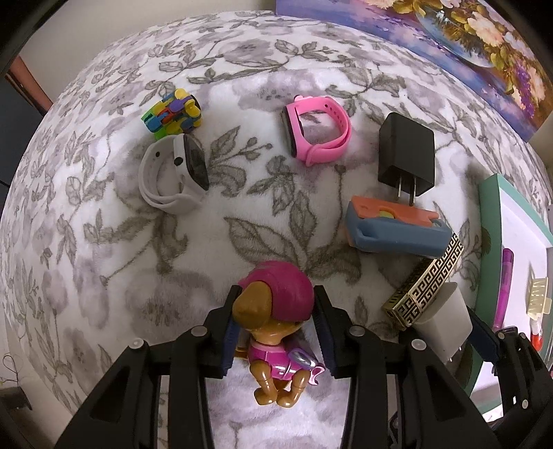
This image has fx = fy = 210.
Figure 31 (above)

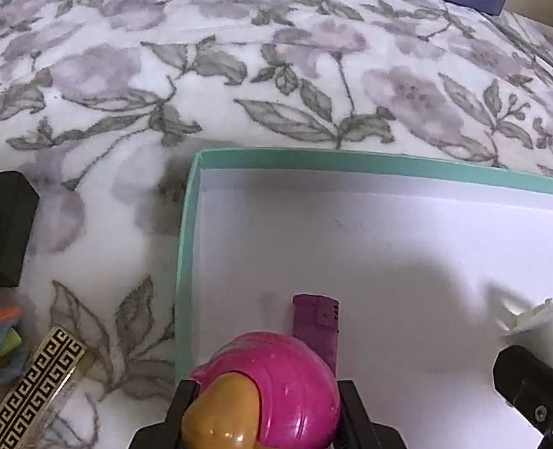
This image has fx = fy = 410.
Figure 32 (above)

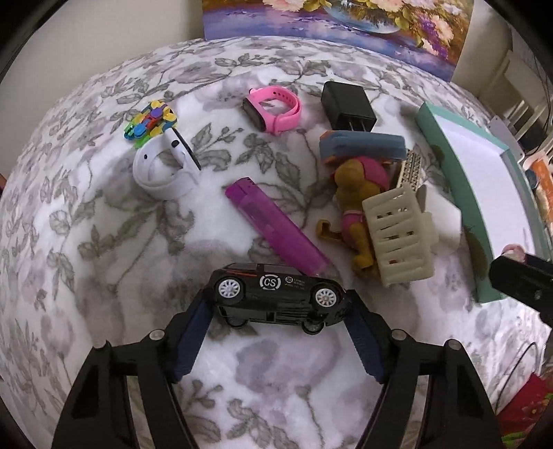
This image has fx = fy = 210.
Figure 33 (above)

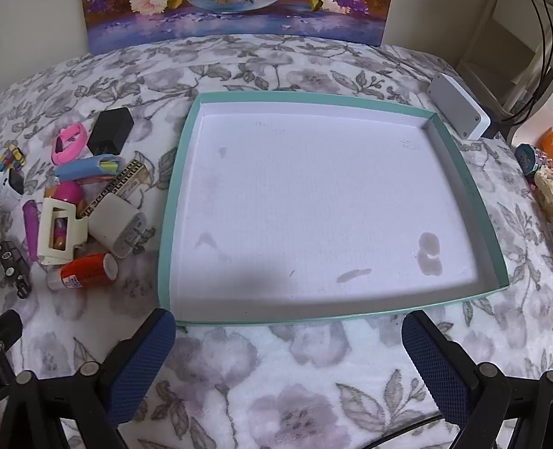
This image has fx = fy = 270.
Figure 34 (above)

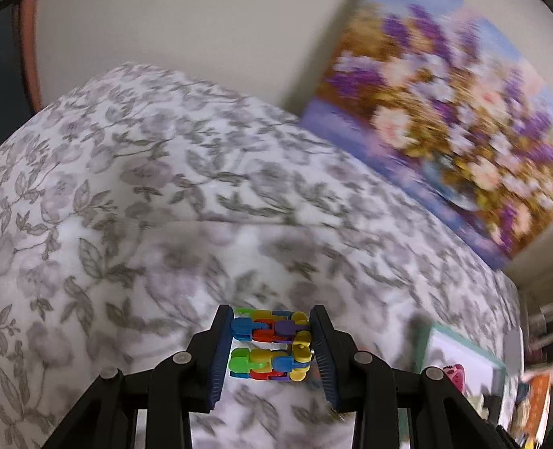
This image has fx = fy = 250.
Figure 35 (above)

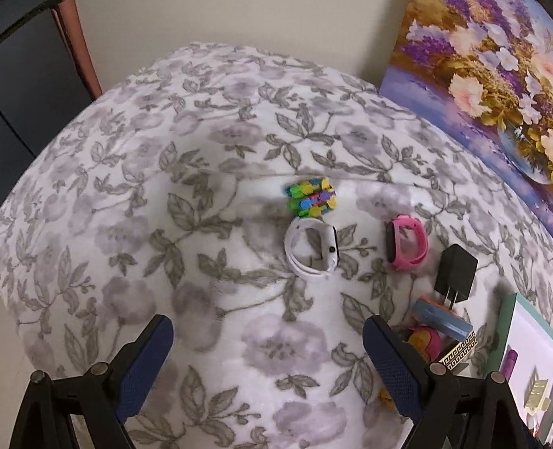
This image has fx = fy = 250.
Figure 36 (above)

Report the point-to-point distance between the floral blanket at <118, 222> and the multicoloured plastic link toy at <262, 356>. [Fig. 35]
23.0 centimetres

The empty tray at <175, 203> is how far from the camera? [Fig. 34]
20.8 centimetres

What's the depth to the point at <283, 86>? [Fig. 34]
32.9 centimetres

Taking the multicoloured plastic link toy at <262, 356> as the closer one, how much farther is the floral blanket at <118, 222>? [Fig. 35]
13.8 centimetres

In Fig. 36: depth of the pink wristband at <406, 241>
24.8 centimetres

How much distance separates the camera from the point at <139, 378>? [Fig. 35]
6.0 centimetres

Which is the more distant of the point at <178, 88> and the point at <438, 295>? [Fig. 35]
the point at <178, 88>

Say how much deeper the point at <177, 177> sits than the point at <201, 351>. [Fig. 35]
22.6 centimetres

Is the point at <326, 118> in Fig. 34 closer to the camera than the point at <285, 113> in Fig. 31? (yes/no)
no

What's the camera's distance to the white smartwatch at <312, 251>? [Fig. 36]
23.8 centimetres

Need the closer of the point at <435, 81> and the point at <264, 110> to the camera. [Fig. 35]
the point at <435, 81>

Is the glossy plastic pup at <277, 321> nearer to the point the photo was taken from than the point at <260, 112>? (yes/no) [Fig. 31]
yes

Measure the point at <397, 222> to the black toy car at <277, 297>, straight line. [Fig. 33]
7.2 centimetres

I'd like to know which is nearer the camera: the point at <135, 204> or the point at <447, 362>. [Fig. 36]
the point at <447, 362>

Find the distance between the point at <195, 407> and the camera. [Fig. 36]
16.2 centimetres

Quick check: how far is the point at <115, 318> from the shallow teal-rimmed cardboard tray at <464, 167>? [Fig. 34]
37.2 centimetres

